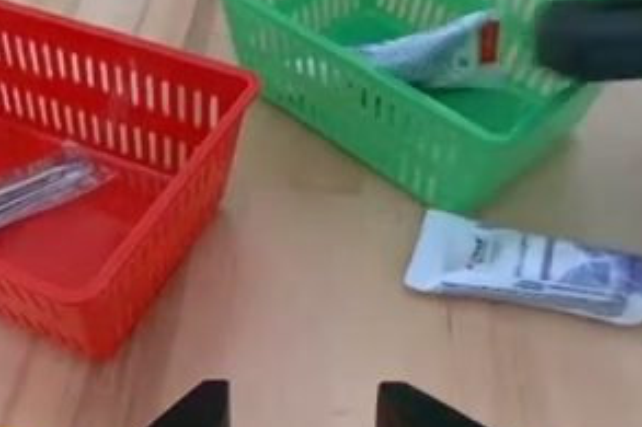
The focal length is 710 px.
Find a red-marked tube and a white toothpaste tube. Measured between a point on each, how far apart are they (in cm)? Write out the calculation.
Red-marked tube: at (434, 49), depth ≈ 30.8 cm
White toothpaste tube: at (555, 268), depth ≈ 24.8 cm
Offset in the image plane ≈ 10.1 cm
Depth offset = 30.8 - 24.8 = 6.0 cm
Distance = √(offset in the image plane² + depth offset²) = √(10.1² + 6.0²) = 11.7 cm
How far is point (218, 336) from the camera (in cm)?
25.4
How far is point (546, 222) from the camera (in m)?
0.28
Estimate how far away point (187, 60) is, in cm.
25.9
